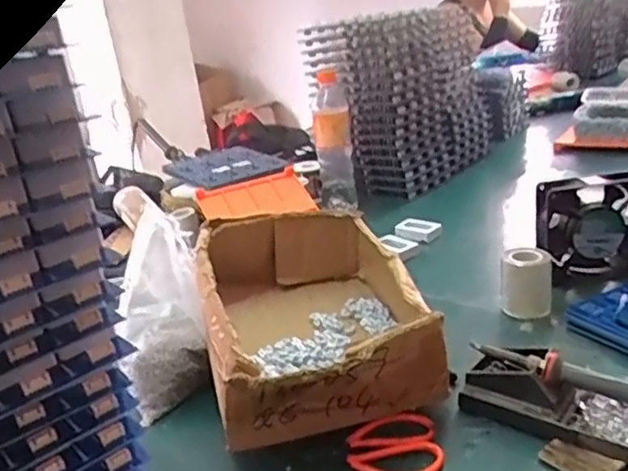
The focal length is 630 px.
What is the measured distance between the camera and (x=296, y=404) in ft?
1.702

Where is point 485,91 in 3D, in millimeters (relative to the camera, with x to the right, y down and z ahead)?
(368, -311, 1365)

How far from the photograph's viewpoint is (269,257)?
2.418 ft

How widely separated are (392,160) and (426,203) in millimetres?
98

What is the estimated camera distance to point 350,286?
2.515ft

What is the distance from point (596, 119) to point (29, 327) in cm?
114.0

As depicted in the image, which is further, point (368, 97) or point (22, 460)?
point (368, 97)

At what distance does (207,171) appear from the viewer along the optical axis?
1.074m

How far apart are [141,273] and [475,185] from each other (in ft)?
2.540

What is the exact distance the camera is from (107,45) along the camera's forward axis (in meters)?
2.457

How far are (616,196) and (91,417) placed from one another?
24.80 inches

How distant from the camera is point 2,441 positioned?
1.210 feet

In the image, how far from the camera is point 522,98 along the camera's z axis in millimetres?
1497

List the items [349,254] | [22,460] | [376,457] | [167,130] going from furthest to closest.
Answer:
[167,130], [349,254], [376,457], [22,460]

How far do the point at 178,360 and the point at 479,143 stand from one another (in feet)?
2.916

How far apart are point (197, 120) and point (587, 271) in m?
2.317

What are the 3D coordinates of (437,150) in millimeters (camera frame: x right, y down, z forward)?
(231, -158, 1185)

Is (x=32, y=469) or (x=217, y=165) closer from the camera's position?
(x=32, y=469)

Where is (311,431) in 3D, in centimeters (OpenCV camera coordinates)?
(-0.2, 16.6, 53.7)

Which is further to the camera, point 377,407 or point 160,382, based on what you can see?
point 160,382

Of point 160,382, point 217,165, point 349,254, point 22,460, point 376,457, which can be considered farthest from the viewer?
point 217,165

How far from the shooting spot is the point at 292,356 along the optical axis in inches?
24.69

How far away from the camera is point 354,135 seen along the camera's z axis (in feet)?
3.764
